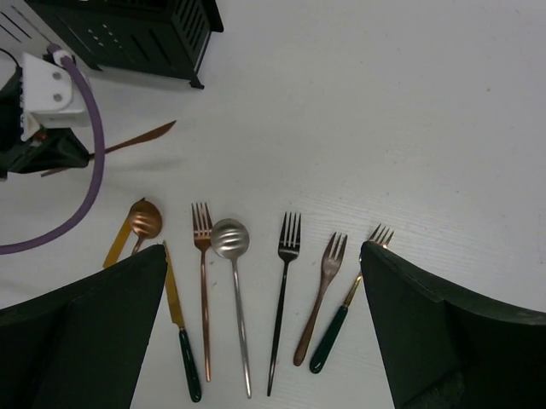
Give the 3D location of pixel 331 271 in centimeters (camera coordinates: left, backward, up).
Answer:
(-6.9, -41.0, -7.8)

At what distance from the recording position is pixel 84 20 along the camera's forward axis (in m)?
0.395

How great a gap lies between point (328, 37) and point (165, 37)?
0.775 ft

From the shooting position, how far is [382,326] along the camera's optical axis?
11.9 cm

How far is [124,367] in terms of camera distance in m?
0.107

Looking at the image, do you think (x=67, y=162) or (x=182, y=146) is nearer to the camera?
(x=67, y=162)

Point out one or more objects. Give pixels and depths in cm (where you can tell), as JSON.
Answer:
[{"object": "bronze fork", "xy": [328, 263], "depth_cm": 41.3}, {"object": "purple cable", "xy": [98, 169]}]

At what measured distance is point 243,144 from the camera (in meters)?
0.463

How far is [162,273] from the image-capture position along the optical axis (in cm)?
14.5

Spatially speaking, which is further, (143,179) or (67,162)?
(143,179)

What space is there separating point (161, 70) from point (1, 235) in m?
0.320

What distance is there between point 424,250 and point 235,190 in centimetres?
25.0

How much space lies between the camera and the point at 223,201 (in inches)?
17.56

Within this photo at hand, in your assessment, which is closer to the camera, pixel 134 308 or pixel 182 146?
pixel 134 308

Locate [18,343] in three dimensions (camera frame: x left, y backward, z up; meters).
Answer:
(0.049, -0.064, -0.026)

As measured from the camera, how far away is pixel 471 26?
477 mm

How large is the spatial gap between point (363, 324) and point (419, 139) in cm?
24.9

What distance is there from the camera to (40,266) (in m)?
0.447
